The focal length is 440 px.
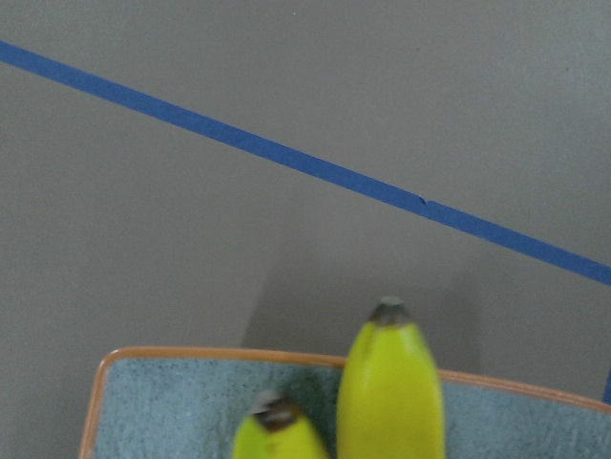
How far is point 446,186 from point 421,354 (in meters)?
0.113

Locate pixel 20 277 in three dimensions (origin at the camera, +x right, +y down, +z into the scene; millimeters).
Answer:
(-145, 24, 225)

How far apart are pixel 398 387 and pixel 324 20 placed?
0.643 feet

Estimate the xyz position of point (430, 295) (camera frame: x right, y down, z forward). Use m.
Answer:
(0.069, 0.036, 0.245)

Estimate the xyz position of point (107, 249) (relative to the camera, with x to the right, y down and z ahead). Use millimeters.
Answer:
(-103, 9, 230)

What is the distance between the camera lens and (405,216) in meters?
0.246

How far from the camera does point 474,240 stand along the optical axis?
0.249m

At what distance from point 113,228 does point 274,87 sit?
0.374 ft

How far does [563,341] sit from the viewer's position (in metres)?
0.251

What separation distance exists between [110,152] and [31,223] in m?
0.054

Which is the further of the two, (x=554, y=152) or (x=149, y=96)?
(x=554, y=152)

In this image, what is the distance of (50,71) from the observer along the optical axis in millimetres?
232

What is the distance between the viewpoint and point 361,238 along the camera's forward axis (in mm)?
243

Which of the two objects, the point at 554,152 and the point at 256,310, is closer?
the point at 256,310

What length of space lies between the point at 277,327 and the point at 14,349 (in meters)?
0.133

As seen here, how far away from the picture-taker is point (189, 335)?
0.231m

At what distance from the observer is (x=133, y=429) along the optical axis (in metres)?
0.171

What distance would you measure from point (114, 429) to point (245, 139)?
15.0 centimetres

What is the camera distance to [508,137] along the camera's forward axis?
25.4 cm

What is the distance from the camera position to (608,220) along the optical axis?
0.845 feet
